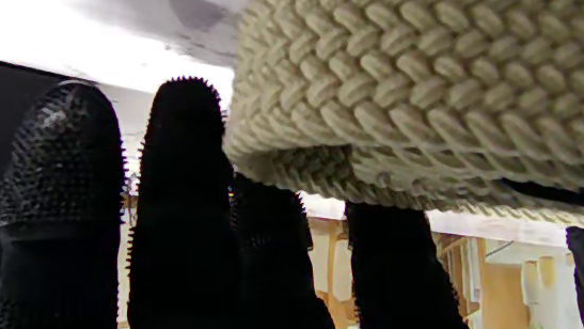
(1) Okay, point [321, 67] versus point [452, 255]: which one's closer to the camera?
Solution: point [321, 67]
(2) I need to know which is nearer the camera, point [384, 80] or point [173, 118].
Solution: point [384, 80]
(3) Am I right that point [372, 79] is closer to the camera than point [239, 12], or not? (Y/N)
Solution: Y
